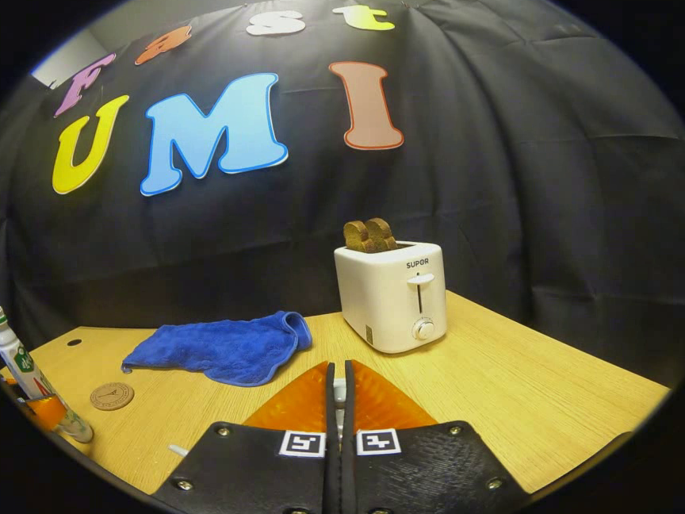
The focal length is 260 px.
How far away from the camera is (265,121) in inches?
18.44

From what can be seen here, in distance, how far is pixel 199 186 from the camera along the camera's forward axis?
0.451 m

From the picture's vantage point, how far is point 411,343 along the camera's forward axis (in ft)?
1.055

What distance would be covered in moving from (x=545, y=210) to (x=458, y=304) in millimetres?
299

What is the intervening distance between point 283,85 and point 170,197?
0.401 m

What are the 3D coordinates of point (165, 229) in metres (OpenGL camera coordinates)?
(-0.381, 0.067, -0.445)

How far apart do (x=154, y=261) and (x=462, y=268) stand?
0.742 metres

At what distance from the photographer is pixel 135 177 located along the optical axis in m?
0.404

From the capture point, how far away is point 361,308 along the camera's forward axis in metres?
0.375

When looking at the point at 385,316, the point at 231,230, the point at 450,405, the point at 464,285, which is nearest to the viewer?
the point at 450,405

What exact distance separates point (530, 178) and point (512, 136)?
0.119 m

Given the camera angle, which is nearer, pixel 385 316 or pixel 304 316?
pixel 385 316

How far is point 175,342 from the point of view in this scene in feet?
1.155

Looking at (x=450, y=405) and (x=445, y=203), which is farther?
(x=445, y=203)

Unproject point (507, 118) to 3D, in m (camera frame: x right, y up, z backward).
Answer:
(0.389, 0.360, -0.408)

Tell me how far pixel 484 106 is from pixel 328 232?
0.541 metres

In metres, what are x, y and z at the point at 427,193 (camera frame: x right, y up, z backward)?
(0.220, 0.182, -0.605)

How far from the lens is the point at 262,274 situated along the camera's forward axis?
1.693ft

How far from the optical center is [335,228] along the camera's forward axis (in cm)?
54.7

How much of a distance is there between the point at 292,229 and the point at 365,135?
0.313 meters

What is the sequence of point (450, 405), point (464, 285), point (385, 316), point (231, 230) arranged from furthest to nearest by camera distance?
point (464, 285)
point (231, 230)
point (385, 316)
point (450, 405)

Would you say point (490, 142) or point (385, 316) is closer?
point (385, 316)

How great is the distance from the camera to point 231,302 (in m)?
0.509
